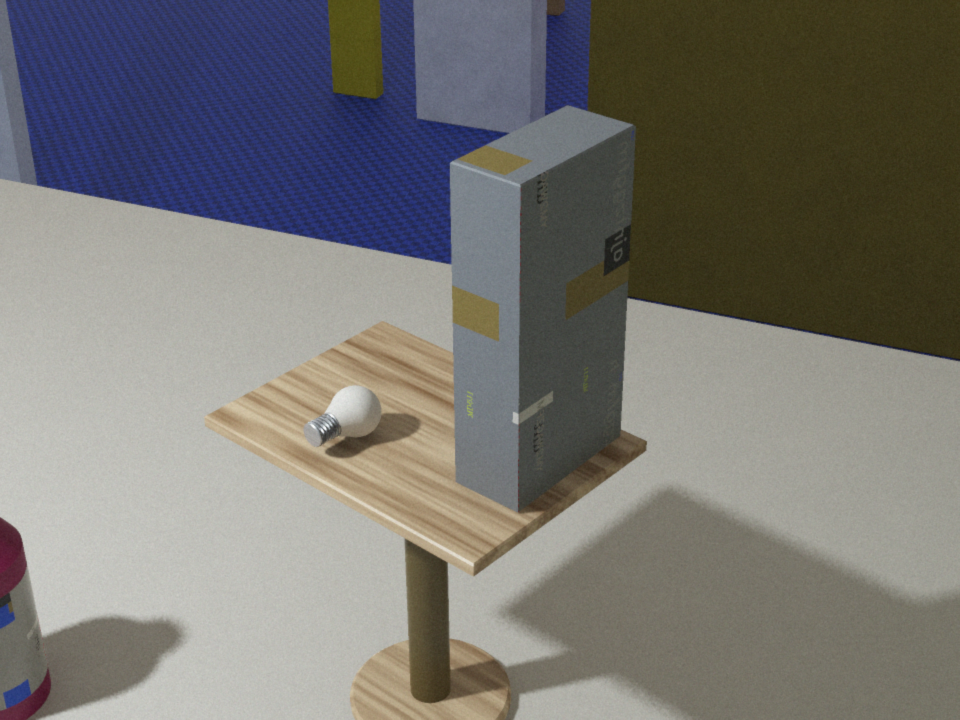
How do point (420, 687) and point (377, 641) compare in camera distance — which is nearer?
point (420, 687)

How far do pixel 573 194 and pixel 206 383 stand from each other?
1.952ft

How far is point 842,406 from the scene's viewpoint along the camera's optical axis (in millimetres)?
1183

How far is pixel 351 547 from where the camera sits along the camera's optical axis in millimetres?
1038

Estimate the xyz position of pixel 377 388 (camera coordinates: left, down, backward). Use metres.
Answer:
(0.057, 0.016, -0.845)

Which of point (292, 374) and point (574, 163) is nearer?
point (574, 163)

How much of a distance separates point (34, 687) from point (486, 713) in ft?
0.87

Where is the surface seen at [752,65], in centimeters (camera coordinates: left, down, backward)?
(-43.9, -47.4, -246.3)

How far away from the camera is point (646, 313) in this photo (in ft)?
4.29

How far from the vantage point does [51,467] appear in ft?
3.67

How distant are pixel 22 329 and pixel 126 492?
0.27 m

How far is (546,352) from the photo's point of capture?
0.72m

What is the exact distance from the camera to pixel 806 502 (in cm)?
107.8

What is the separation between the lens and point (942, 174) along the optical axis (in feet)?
7.97

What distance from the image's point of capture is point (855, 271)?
256.9 cm

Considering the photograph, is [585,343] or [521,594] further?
[521,594]

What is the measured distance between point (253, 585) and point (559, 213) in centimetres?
42.5
